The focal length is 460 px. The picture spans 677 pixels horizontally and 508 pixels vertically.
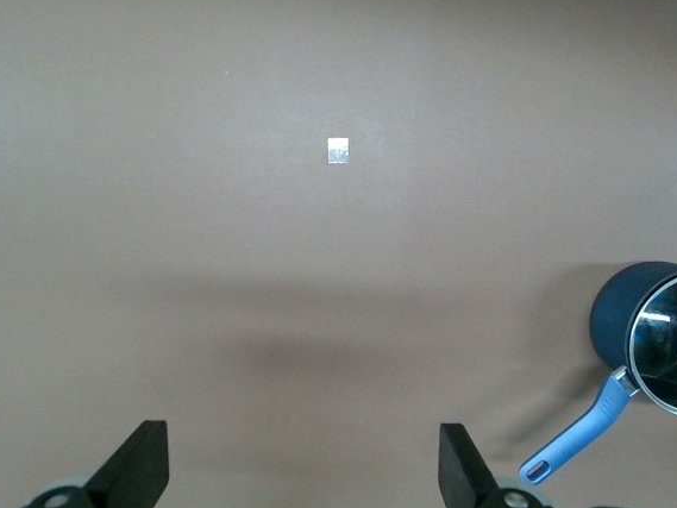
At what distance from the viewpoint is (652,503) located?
63.4 centimetres

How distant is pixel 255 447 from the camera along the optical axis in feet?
1.992

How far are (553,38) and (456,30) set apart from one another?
119mm

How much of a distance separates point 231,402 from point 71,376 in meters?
0.208

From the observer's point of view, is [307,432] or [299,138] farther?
[307,432]

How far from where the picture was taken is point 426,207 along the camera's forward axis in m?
0.575

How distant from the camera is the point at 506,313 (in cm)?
59.5

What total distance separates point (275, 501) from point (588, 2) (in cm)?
74.6

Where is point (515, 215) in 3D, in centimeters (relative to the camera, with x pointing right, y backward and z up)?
(22.3, -58.0, 4.8)

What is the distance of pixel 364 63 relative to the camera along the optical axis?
1.809 feet

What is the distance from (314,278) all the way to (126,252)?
0.776 feet

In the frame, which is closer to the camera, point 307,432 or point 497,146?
point 497,146

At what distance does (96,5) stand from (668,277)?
722 millimetres

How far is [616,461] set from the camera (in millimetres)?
625

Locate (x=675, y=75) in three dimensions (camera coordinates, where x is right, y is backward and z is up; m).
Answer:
(0.413, -0.566, 0.219)

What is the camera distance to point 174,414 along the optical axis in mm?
598

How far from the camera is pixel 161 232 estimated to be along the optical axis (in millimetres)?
568

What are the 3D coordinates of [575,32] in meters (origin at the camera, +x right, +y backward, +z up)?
(0.285, -0.555, 0.267)

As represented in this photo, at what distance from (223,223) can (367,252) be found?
0.598 ft

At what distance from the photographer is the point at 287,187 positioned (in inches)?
22.30
